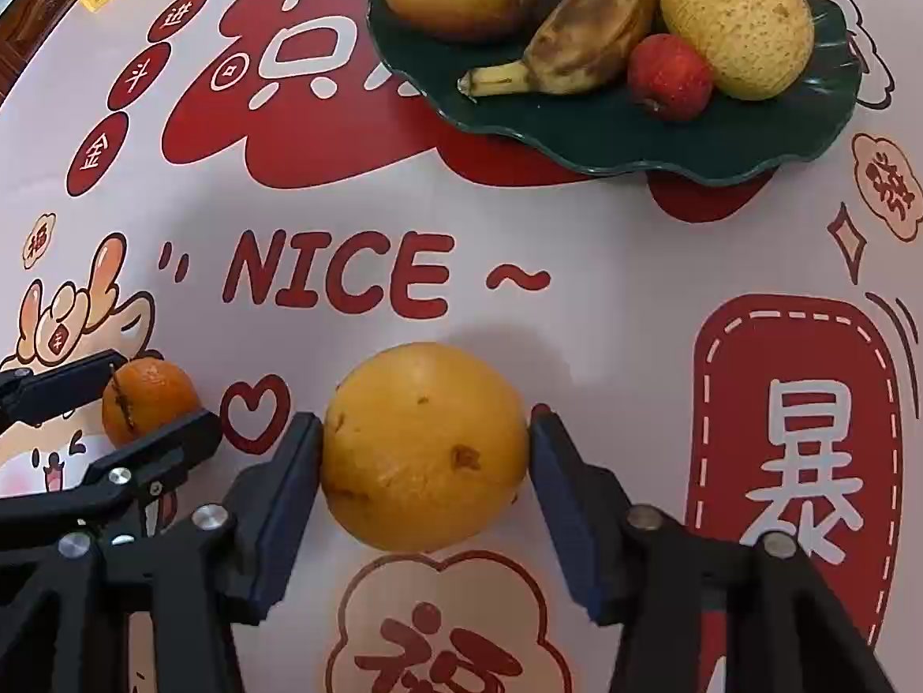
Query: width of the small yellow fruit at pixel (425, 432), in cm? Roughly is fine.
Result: 5 cm
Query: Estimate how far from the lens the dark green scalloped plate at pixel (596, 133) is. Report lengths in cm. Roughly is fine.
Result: 15 cm
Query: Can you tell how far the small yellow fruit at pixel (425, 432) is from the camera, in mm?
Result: 102 mm
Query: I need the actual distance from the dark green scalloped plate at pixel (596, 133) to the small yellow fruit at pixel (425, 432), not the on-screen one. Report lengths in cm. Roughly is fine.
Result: 12 cm
